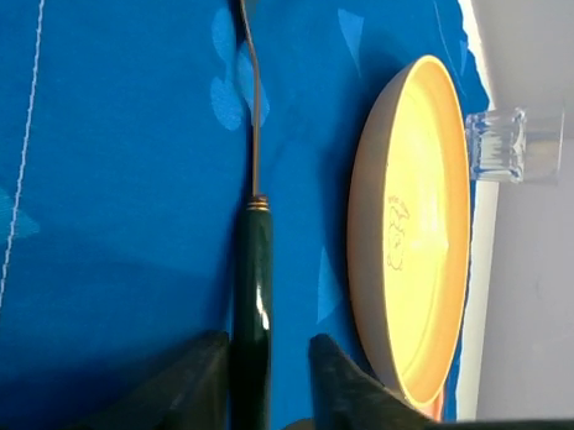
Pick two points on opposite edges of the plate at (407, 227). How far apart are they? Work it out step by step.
Real span ≈ 15.7 cm
Edges: (402, 393), (415, 63)
Span in the image = sqrt((415 - 402)^2 + (393 - 63)^2) = 330 px
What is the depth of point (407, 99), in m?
0.278
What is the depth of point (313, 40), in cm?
18.5
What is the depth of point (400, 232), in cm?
29.8
